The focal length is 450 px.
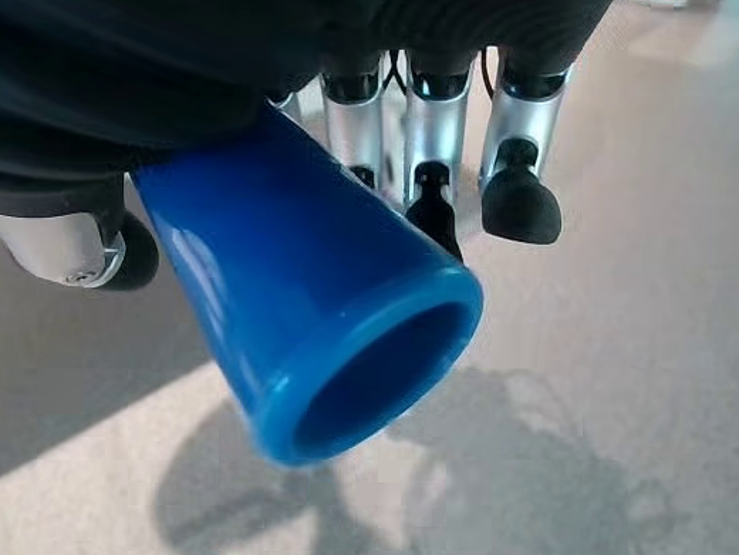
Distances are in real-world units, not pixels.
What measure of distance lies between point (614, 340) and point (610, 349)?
1.3 cm

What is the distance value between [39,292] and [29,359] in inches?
3.45

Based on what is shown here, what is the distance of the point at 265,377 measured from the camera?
67 millimetres

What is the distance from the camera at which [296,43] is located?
0.212 feet

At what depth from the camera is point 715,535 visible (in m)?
0.341

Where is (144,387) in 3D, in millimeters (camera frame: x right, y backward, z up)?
(-218, -442, -107)

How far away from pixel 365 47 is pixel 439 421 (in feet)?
1.215

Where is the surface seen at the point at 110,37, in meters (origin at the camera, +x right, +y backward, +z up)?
(-0.030, -0.053, 0.028)

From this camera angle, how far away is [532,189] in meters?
0.129

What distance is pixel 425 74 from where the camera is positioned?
0.126m

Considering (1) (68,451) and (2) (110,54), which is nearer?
(2) (110,54)

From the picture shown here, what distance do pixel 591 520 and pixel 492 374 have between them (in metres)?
0.139

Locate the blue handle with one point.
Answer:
(316, 328)

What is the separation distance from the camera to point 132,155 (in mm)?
78

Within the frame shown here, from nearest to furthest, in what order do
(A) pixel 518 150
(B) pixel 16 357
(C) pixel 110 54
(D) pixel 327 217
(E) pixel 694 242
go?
(C) pixel 110 54 < (D) pixel 327 217 < (A) pixel 518 150 < (B) pixel 16 357 < (E) pixel 694 242

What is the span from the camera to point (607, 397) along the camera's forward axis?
416 millimetres

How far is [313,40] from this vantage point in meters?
0.067

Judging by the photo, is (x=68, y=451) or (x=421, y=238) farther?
(x=68, y=451)
